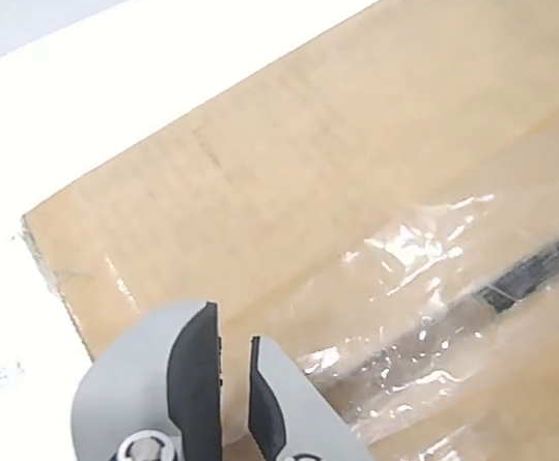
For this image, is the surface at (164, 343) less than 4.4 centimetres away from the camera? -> No.
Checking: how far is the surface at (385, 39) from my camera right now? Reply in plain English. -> It's 21.2 centimetres away.
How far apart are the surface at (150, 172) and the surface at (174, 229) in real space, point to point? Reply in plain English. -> Straight line: 2.7 centimetres.
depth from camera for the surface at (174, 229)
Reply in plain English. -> 17.4 centimetres from the camera.
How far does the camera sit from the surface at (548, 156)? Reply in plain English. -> 18.0 centimetres.
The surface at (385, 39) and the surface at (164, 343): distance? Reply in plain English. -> Best guess: 15.6 centimetres.
